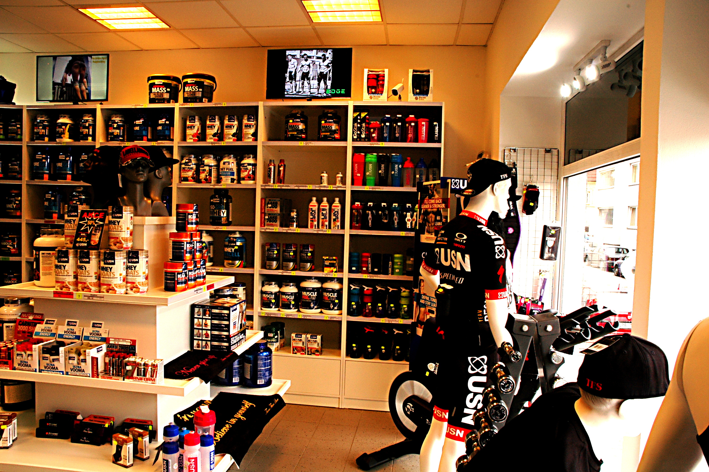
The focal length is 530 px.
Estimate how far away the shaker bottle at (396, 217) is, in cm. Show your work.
Edges: (396, 203), (394, 231)
Real size ≈ 23.1 cm
Size in the image = √((396 - 394)² + (231 - 203)²) = 28 px
Distance = focal length × real size / size in the image = 530 × 23.1 / 28 = 437.2 cm
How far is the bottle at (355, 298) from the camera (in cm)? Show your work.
Edges: (355, 284), (355, 316)
Real size ≈ 28.4 cm
Size in the image = 316 - 284 = 32 px
Distance = focal length × real size / size in the image = 530 × 28.4 / 32 = 470.4 cm
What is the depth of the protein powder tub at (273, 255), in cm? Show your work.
Edges: (272, 242), (272, 269)
Real size ≈ 23.4 cm
Size in the image = 269 - 242 = 27 px
Distance = focal length × real size / size in the image = 530 × 23.4 / 27 = 459.3 cm
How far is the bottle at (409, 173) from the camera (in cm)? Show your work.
Edges: (408, 156), (408, 187)
Real size ≈ 25.2 cm
Size in the image = 187 - 156 = 31 px
Distance = focal length × real size / size in the image = 530 × 25.2 / 31 = 430.8 cm
